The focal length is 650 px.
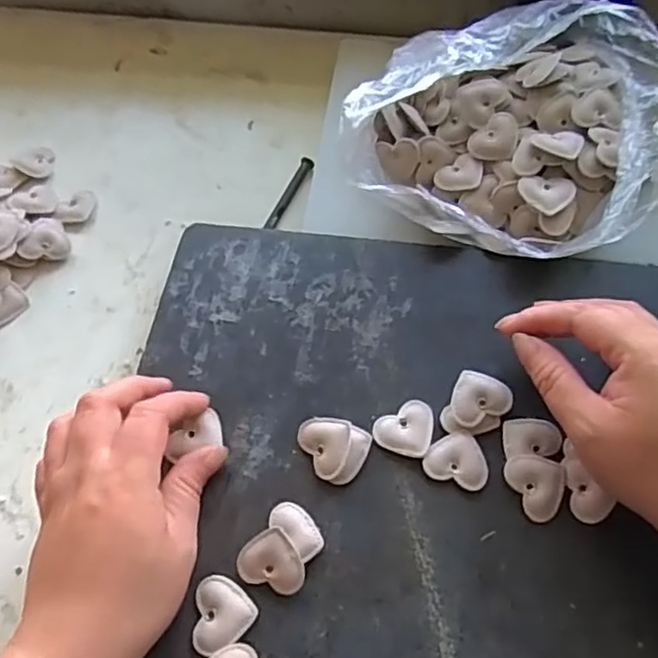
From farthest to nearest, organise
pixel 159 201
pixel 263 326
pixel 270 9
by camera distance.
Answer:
1. pixel 270 9
2. pixel 159 201
3. pixel 263 326

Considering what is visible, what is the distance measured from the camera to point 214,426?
0.372 meters

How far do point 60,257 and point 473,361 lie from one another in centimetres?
29.1

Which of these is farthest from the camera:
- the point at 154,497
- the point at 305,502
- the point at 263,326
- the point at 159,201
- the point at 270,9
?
the point at 270,9

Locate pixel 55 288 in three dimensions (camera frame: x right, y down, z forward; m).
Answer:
(-0.185, -0.028, 0.454)

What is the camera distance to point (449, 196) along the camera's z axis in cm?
42.3

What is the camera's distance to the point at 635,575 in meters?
0.322

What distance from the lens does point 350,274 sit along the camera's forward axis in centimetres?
41.3

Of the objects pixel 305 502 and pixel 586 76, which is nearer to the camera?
pixel 305 502

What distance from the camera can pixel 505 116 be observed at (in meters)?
0.409

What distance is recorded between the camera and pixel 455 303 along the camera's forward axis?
39.9 cm

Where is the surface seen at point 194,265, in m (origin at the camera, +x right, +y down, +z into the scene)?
(-0.086, -0.041, 0.423)

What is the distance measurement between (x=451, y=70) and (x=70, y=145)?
31.1 cm

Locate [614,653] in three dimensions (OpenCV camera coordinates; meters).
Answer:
(0.135, 0.153, 0.310)

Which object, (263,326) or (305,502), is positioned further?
(263,326)

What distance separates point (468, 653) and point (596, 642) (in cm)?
6.1

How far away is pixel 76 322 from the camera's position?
44.2 cm

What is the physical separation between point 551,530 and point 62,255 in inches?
14.18

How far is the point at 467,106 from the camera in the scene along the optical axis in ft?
1.379

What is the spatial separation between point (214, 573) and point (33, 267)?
249 mm

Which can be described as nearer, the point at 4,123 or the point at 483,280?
the point at 483,280

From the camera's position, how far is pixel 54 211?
1.569ft

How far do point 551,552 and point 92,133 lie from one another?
0.441m
